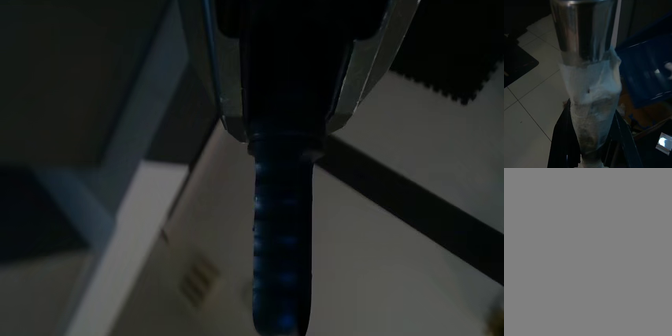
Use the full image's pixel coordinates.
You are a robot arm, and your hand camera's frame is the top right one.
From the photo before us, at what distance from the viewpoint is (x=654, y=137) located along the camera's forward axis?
901mm

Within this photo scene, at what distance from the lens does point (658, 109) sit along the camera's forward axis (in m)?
0.96

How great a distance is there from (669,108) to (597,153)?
1065mm

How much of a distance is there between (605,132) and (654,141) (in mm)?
981

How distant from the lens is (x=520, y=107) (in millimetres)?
1059

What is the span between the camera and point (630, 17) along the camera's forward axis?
78.8 centimetres

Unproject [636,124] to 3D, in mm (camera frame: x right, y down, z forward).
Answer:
(326, 269, 955)

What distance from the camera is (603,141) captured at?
0.07 metres

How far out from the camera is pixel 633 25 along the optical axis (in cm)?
81.1

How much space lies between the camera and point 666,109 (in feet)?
3.17

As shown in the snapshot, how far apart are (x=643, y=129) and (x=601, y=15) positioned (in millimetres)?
998

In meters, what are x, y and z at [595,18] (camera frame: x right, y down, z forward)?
(0.003, -0.027, 0.058)

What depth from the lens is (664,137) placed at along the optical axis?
89.3 centimetres

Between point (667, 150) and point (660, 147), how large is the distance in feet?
0.13
